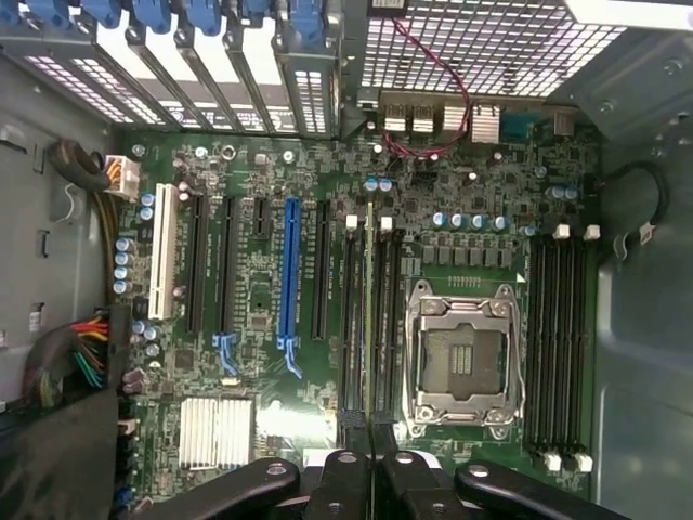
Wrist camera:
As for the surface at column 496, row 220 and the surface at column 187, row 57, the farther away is the surface at column 496, row 220.
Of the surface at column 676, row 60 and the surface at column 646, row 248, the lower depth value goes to the surface at column 676, row 60.
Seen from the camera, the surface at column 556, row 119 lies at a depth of 264 mm.
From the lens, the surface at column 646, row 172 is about 243 mm away.
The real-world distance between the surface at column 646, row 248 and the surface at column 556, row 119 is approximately 94 mm.
